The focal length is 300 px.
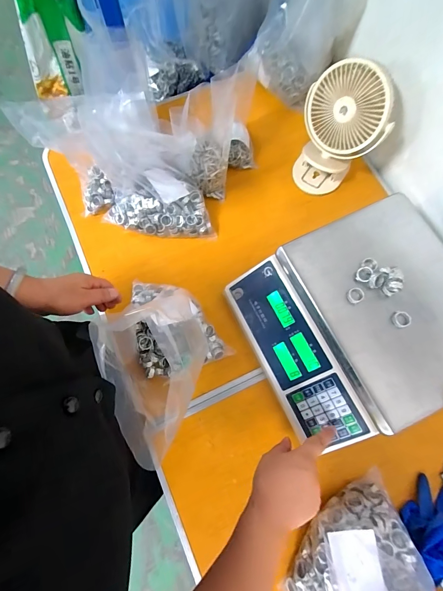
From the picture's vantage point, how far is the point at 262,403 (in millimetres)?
485

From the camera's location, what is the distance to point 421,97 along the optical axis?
0.489 m

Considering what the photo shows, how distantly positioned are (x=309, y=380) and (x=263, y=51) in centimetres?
61.3

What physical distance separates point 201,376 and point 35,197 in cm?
134.4

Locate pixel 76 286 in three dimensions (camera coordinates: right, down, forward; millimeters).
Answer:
(-197, -12, 411)

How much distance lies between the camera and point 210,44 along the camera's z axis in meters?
0.761

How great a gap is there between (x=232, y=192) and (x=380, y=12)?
0.363 metres

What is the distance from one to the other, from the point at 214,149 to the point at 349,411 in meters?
0.483

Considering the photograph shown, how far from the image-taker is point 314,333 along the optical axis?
44.1cm

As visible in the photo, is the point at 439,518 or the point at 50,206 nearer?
the point at 439,518

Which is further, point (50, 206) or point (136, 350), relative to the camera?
point (50, 206)

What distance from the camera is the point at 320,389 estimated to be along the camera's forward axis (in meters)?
0.435

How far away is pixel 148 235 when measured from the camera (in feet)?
1.868

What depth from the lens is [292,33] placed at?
1.797 feet

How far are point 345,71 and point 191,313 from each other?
17.91 inches

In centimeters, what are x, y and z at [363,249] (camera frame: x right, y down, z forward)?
(20.7, -6.7, 44.4)

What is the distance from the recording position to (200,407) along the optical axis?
488 mm

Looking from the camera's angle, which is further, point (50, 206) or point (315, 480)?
point (50, 206)

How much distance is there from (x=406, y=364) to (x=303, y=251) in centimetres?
20.3

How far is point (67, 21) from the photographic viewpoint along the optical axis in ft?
2.979

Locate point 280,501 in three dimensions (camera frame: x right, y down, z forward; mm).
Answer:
(61, 214, 317)

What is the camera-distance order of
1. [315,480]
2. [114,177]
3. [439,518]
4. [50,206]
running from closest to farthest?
[315,480], [439,518], [114,177], [50,206]

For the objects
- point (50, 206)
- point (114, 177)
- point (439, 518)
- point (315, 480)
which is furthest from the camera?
point (50, 206)
